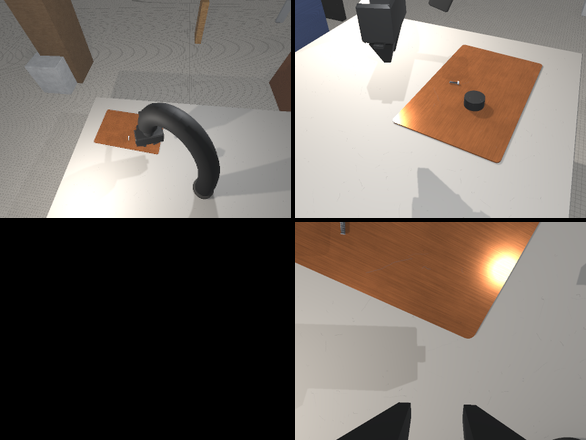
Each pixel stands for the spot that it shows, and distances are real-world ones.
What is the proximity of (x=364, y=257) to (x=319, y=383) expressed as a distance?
0.19 metres

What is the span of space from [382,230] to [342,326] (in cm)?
12.1

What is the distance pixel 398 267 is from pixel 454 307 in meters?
0.08

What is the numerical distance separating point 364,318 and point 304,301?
0.237 ft

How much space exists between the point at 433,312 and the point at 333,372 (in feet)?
0.53

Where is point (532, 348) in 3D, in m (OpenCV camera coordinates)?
(0.115, 0.022, 0.252)

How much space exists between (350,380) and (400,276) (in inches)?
6.31

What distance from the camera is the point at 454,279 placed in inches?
8.75

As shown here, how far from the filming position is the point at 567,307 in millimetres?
235

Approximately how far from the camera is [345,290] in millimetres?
230

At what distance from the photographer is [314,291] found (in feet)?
0.76

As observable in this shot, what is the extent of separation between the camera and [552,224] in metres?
0.21

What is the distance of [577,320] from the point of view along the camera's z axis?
0.24m

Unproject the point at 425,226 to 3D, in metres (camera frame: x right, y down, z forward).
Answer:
(-0.015, -0.105, 0.205)

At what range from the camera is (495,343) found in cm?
25.0

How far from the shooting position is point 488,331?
245mm

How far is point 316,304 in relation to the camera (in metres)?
0.24

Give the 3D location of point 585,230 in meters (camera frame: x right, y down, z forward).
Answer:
(0.145, -0.101, 0.209)
